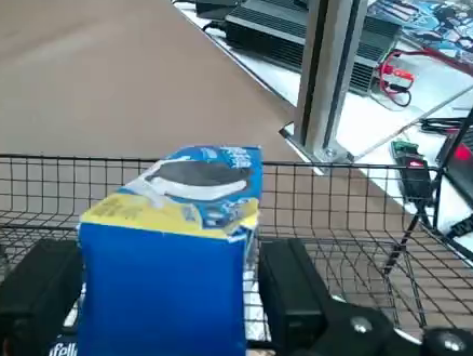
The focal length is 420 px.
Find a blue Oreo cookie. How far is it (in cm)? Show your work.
Location: (163, 300)
Opposite edges: (84, 259), (246, 262)
Span in pixels = √((246 − 84)² + (262 − 259)²) = 162 px
True span ≈ 5.2 cm
Depth = focal length × true span / span in pixels = 420 × 5.2 / 162 = 13.5 cm
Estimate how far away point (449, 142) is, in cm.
46.7
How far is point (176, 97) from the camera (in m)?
0.611
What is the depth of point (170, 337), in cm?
13.4
